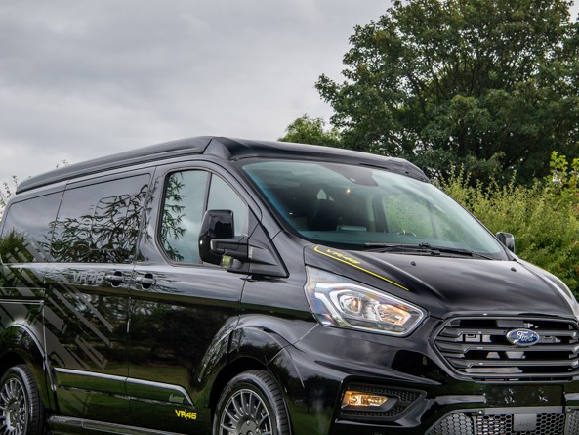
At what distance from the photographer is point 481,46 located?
155 ft

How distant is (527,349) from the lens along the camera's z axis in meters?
6.68

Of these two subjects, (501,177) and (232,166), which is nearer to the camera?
(232,166)

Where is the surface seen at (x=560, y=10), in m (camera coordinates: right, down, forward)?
(11.55, -8.80, 47.45)

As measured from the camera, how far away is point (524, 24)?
46.0 metres

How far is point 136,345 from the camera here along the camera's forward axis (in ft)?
26.5

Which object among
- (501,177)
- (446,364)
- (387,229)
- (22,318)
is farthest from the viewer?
(501,177)

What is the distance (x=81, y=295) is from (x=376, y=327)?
3.15m

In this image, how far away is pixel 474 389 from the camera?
6449 mm

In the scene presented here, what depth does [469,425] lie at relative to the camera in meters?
6.50

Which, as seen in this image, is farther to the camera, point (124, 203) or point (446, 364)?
point (124, 203)

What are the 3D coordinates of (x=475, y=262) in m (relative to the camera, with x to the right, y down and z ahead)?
(1.23, 0.30, 7.35)

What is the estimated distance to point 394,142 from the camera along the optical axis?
48.1 m

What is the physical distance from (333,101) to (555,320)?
4282 cm

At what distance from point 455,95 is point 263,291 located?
39666 mm

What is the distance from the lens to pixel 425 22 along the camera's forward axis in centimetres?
4825

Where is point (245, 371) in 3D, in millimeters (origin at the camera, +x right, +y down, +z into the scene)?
(-281, 988, 7134)

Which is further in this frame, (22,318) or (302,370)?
(22,318)

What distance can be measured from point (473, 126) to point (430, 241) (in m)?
38.3

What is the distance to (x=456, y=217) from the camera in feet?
27.4

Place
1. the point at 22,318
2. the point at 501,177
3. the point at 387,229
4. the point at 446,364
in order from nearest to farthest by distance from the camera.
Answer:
the point at 446,364 → the point at 387,229 → the point at 22,318 → the point at 501,177

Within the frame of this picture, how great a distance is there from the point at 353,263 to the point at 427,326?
618 millimetres

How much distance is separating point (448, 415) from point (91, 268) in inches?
138
